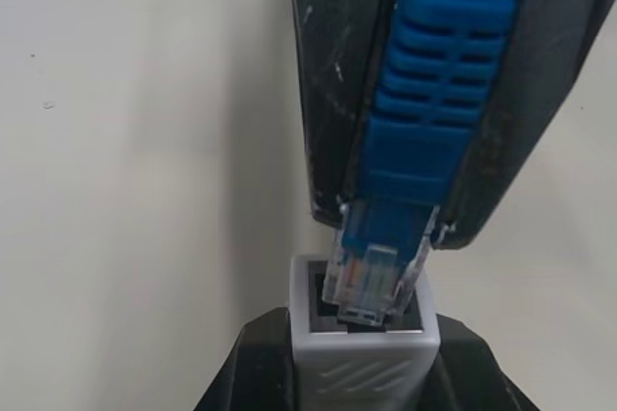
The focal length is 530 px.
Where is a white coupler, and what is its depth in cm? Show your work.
Position in the image: (361, 388)
Edges: (292, 357), (438, 349)
Apparent size = √((438 − 292)² + (357 − 349)²) = 146 px
True size ≈ 2.0 cm
Depth = focal length × true size / apparent size = 530 × 2.0 / 146 = 7.3 cm
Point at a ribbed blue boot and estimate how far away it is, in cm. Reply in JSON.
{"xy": [425, 100], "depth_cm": 5.5}
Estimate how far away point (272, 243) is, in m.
0.121
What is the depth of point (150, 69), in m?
0.159
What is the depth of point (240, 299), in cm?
11.1
